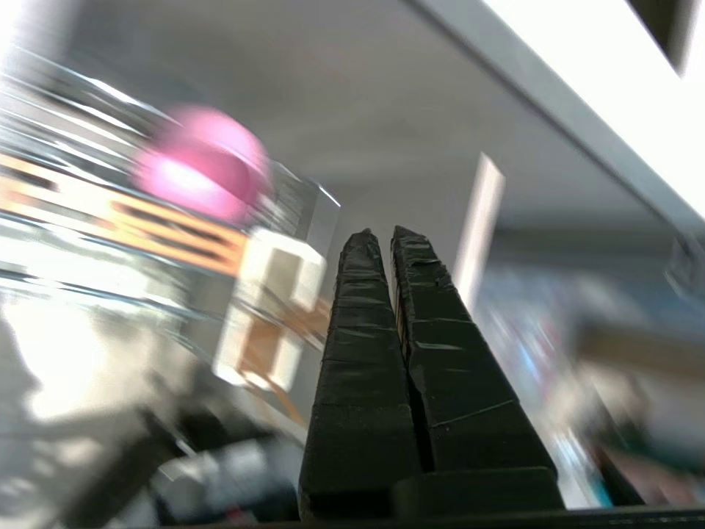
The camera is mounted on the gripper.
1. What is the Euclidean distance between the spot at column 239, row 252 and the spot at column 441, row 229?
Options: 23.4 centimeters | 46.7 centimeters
23.4 centimeters
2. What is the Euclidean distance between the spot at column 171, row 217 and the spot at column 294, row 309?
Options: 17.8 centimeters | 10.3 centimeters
17.8 centimeters
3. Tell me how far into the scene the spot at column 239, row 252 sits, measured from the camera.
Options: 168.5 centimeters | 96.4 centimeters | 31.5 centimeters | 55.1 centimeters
55.1 centimeters
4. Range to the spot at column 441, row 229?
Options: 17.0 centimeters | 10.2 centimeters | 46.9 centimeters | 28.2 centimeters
46.9 centimeters
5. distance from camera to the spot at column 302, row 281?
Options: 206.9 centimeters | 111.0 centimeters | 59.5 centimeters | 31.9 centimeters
59.5 centimeters
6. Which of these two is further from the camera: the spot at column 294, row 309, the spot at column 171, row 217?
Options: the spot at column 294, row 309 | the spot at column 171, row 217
the spot at column 294, row 309
